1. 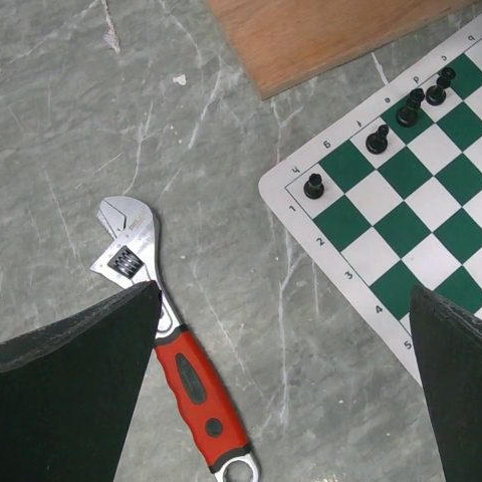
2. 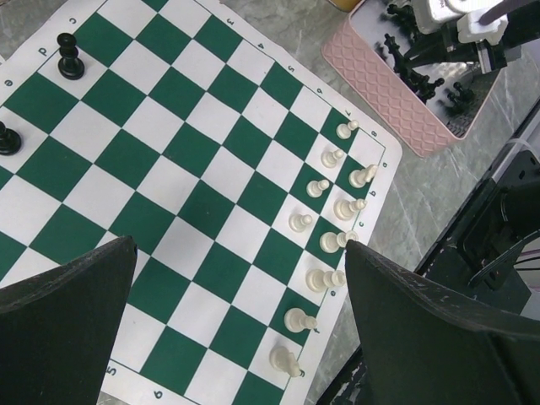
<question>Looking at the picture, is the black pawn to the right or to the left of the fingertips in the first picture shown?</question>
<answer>right</answer>
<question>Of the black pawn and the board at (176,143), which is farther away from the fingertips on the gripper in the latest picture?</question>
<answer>the black pawn</answer>
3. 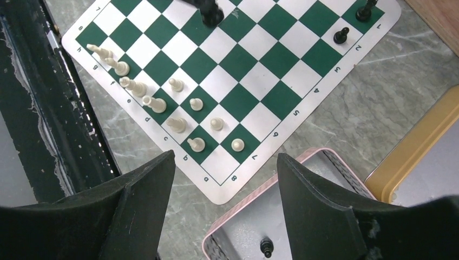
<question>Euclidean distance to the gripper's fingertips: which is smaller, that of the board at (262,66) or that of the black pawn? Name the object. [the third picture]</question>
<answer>the board</answer>
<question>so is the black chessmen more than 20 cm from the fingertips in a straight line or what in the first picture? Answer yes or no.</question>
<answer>yes</answer>
